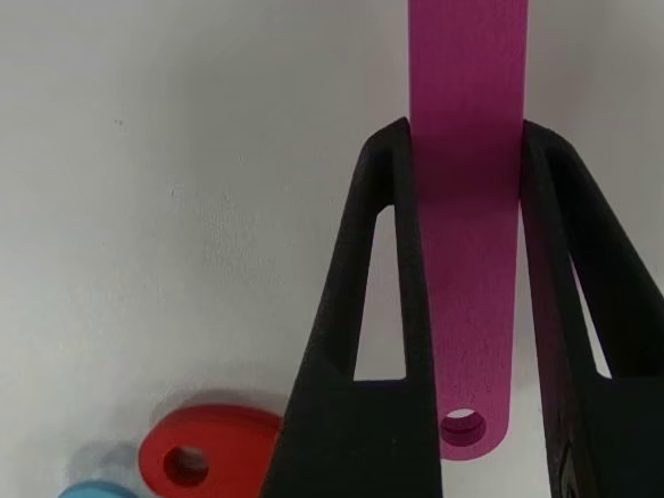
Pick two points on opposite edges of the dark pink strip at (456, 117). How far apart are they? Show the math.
True size ≈ 1.8 cm
Opposite edges: (409, 117), (523, 117)
Apparent size = 523 - 409 = 114 px
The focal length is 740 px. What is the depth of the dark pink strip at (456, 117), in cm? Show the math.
Distance = focal length * true size / apparent size = 740 * 1.8 / 114 = 11.7 cm
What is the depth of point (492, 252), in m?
0.123
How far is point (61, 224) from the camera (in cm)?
15.6
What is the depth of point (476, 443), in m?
0.136
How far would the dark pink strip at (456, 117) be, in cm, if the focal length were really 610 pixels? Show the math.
Distance = focal length * true size / apparent size = 610 * 1.8 / 114 = 9.6 cm
